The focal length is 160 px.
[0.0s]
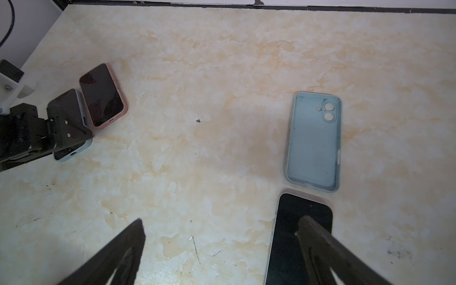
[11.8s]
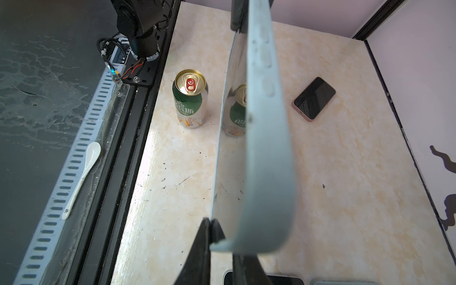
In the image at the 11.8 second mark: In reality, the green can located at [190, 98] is 62 mm wide.
